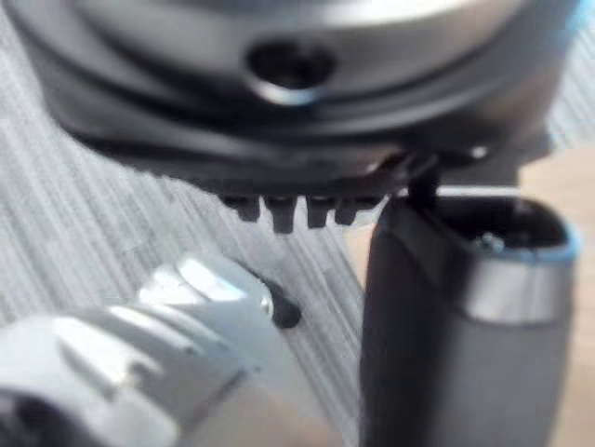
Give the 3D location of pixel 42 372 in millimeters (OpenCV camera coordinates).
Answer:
(-77, 37, 78)

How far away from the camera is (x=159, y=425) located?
84mm

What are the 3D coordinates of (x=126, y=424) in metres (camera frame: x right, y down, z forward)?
(-0.051, 0.050, 0.077)

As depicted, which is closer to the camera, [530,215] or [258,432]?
[530,215]

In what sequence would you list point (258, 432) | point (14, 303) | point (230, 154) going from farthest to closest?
point (14, 303) > point (258, 432) > point (230, 154)

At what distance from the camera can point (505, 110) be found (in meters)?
0.049

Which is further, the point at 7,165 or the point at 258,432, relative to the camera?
the point at 7,165

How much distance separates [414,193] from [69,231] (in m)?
0.632

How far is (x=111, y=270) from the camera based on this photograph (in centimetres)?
50.7

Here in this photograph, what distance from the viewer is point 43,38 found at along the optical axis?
0.042 metres

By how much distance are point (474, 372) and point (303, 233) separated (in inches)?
22.10

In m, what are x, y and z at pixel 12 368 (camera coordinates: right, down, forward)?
(-0.087, 0.036, 0.079)

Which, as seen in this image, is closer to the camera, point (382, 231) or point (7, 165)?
point (382, 231)

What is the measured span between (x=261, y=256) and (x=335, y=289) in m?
0.175

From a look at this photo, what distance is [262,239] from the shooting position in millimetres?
581

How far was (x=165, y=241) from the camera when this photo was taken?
0.535 m

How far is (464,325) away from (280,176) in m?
0.045

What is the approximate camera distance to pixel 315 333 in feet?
1.920

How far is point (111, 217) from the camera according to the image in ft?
1.692

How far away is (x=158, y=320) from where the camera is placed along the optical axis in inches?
4.75

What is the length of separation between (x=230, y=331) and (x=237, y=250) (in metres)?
0.405

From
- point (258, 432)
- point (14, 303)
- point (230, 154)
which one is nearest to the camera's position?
point (230, 154)

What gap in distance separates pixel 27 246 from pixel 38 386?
0.588 metres
